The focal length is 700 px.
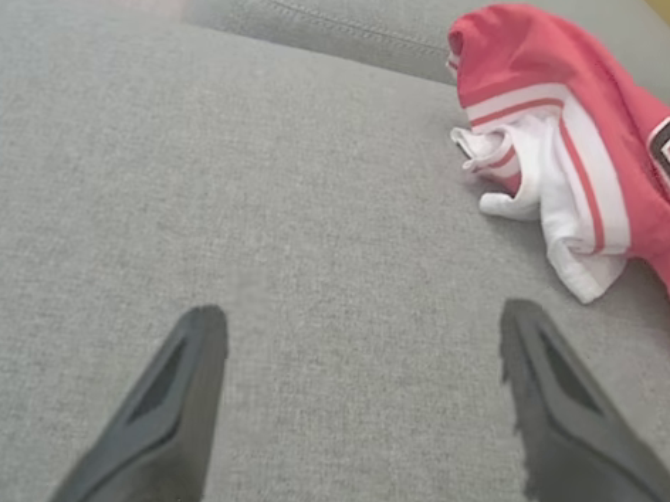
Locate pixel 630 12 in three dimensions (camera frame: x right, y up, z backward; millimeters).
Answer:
(340, 275, -785)

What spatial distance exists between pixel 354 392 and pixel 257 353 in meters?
0.034

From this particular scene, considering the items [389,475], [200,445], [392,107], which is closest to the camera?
[200,445]

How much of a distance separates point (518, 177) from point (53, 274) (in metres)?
0.203

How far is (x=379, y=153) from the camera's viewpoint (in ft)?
1.117

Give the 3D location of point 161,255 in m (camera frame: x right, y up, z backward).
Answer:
(-0.062, -0.002, -0.251)

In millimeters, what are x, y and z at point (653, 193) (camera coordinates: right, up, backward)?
(129, 23, -275)

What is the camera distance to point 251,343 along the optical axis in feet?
0.759

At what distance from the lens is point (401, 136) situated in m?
0.362

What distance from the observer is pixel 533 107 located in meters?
0.335

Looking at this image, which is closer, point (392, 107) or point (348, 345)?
point (348, 345)

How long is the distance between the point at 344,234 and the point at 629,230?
0.382 ft

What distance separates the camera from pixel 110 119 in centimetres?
30.8

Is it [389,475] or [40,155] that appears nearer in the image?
[389,475]

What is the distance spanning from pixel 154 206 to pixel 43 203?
3.9cm

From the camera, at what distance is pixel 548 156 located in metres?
0.306

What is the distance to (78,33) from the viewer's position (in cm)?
37.2

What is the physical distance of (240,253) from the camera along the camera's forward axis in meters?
0.262

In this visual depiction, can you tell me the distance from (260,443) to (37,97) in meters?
0.196

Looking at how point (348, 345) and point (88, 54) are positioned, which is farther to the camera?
point (88, 54)

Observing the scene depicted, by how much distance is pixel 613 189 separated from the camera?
0.928 feet

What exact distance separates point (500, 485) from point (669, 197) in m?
0.157

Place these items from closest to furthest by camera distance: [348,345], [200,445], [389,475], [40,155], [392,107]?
1. [200,445]
2. [389,475]
3. [348,345]
4. [40,155]
5. [392,107]
